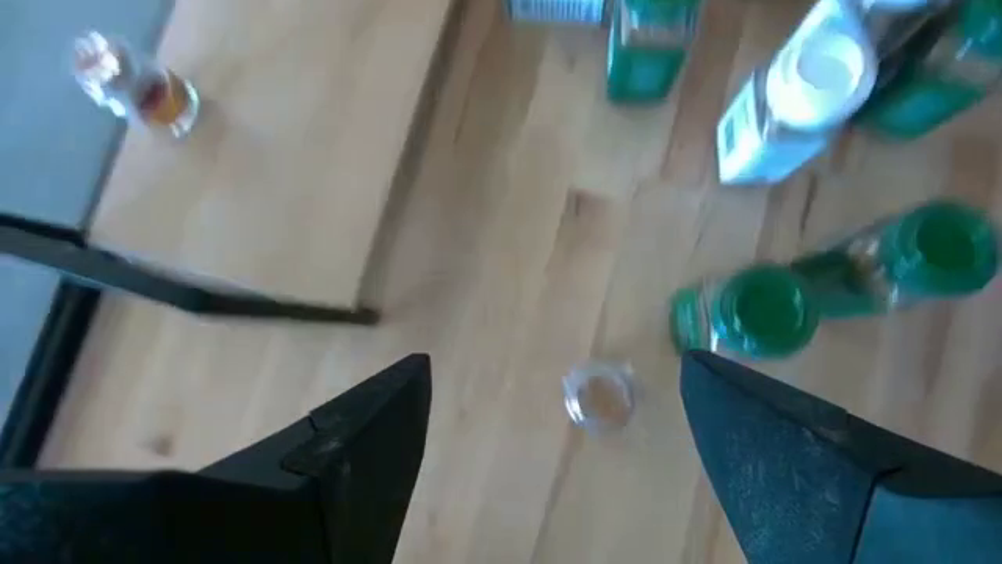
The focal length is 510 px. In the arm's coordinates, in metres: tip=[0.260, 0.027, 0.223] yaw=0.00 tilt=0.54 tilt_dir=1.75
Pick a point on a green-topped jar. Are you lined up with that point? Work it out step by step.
Green-topped jar: at (919, 257)
Spot straight below the gripper: (559, 376)
Offset right in the picture ≈ 0.164 m
Offset up in the picture ≈ 0.051 m
Picture right, in the arm's axes = (cos(yaw), sin(yaw)) = (cos(0.00), sin(0.00)) = (1.000, 0.000)
Picture up, in the arm's axes = (-sin(yaw), cos(yaw)) = (0.000, 1.000)
Move = offset right × picture right + offset up × picture up = 0.164 × (1.000, 0.000) + 0.051 × (0.000, 1.000) = (0.164, 0.051) m
New position = tip + move = (0.260, 0.027) + (0.164, 0.051) = (0.424, 0.078) m
Distance to move = √(0.164² + 0.051²) = 0.172 m
Lined up (within 0.02 m)? 0.172 ≥ 0.02, so no
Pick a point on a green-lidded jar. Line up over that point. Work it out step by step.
Green-lidded jar: at (652, 25)
Spot straight below the gripper: (559, 376)
Offset right in the picture ≈ 0.054 m
Offset up in the picture ≈ 0.182 m
Picture right, in the arm's axes = (cos(yaw), sin(yaw)) = (cos(0.00), sin(0.00)) = (1.000, 0.000)
Picture up, in the arm's axes = (-sin(yaw), cos(yaw)) = (0.000, 1.000)
Move = offset right × picture right + offset up × picture up = 0.054 × (1.000, 0.000) + 0.182 × (0.000, 1.000) = (0.054, 0.182) m
New position = tip + move = (0.260, 0.027) + (0.054, 0.182) = (0.314, 0.209) m
Distance to move = √(0.054² + 0.182²) = 0.190 m
Lined up already (within 0.02 m)? 0.190 ≥ 0.02, so no
